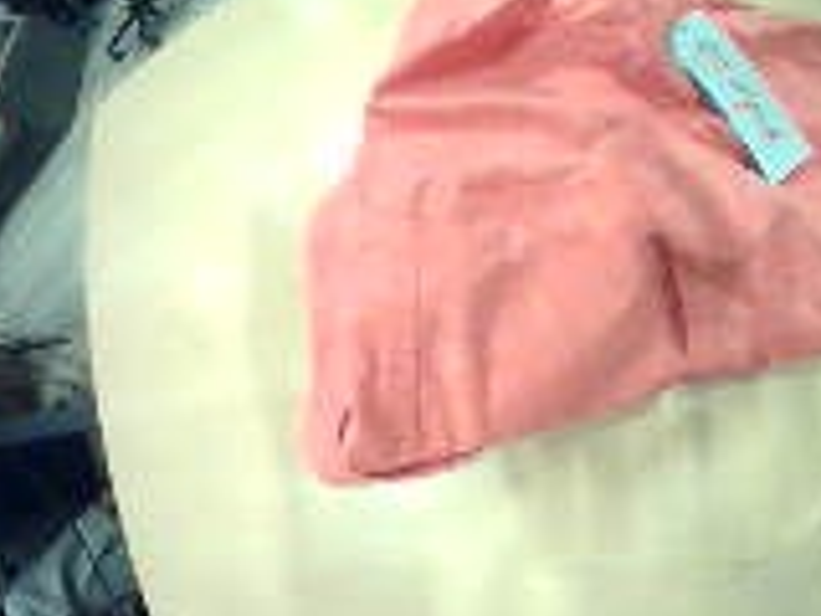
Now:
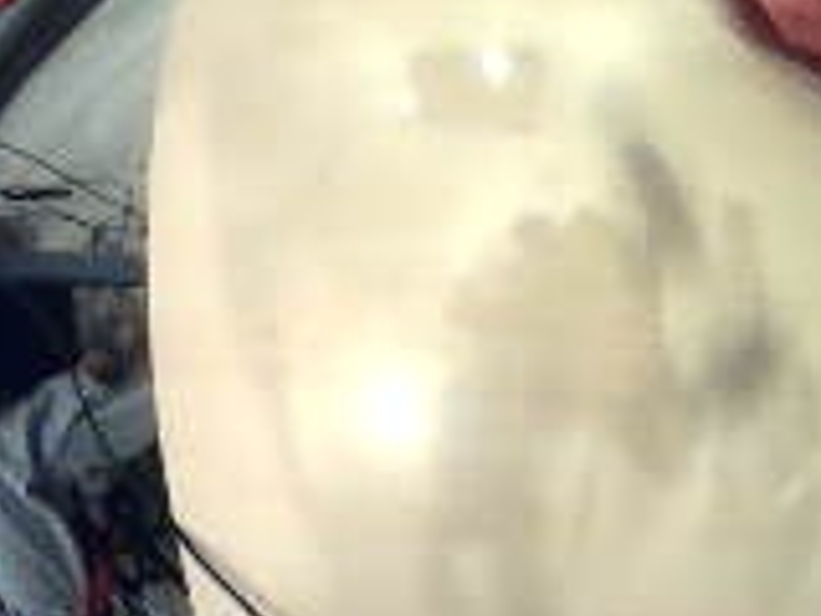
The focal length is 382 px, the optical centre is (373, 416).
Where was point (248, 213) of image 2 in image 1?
[170, 502]
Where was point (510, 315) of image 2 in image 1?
[318, 586]
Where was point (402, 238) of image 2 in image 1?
[252, 535]
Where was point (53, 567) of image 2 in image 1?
out of view
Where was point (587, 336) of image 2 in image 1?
[364, 600]
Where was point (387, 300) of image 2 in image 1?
[253, 571]
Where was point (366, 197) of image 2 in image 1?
[228, 506]
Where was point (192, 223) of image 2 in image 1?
[140, 498]
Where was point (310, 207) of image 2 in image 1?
[201, 507]
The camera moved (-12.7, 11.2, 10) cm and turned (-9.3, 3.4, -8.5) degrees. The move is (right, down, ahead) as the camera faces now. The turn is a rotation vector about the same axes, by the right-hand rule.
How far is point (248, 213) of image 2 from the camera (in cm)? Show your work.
In image 1: (170, 502)
Lens distortion: too large to triangulate
Depth: about 19.5 cm
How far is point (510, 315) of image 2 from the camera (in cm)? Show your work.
In image 1: (318, 586)
Lens distortion: too large to triangulate
Depth: about 16.0 cm
